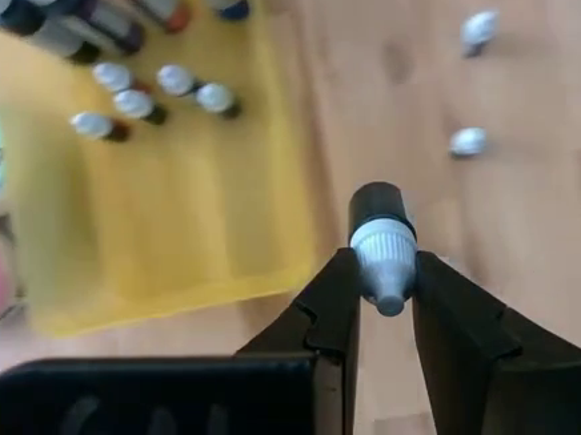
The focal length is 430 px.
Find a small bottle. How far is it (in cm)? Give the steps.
Position in the image: (135, 104)
Edges: (113, 98), (167, 113)
Apparent size = √((167 - 113)² + (113 - 98)²) = 56 px
Physical size ≈ 4.1 cm
Distance = focal length × physical size / apparent size = 430 × 4.1 / 56 = 31.5 cm
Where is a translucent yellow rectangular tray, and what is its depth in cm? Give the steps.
Position in the image: (164, 217)
Edges: (6, 168), (289, 110)
Apparent size = √((289 - 6)² + (168 - 110)²) = 289 px
Physical size ≈ 20.8 cm
Distance = focal length × physical size / apparent size = 430 × 20.8 / 289 = 30.9 cm
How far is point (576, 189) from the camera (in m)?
0.316
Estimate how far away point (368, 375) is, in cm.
32.0
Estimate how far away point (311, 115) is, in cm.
33.1
